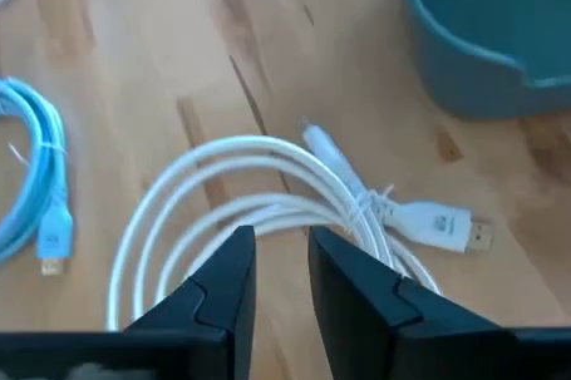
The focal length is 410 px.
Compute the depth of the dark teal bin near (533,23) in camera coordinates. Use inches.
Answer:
8.3
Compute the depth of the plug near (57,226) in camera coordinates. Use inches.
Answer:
9.9
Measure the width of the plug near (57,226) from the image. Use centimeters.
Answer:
2.1
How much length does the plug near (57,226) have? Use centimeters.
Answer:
4.8
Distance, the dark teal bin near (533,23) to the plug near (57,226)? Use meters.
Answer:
0.293
